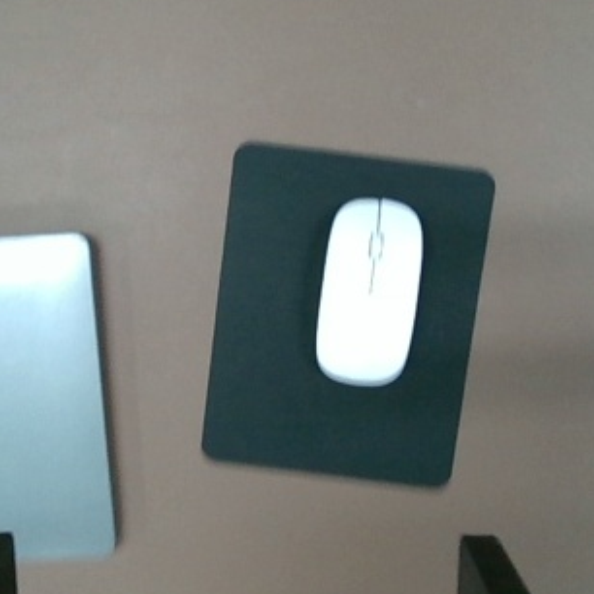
the white mouse max extent:
117 millimeters
the white mouse width, estimated:
57 millimeters
viewer distance to the white mouse:
455 millimeters
